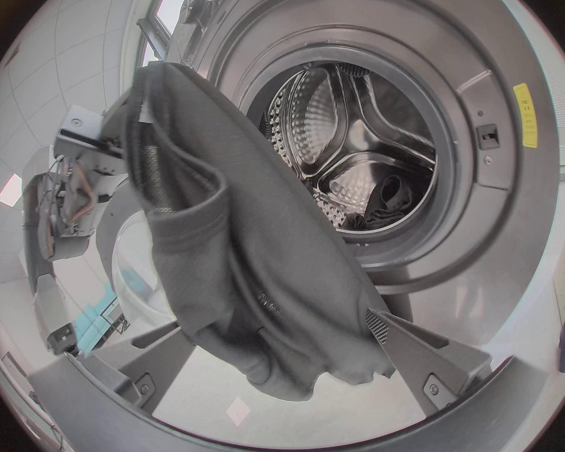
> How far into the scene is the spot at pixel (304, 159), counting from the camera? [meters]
0.537
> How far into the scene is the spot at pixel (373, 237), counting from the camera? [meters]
0.280
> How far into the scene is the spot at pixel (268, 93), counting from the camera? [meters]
0.190
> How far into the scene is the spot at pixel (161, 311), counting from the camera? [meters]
0.352
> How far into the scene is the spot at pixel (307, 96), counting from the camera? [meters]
0.404
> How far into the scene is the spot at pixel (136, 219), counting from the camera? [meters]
0.287
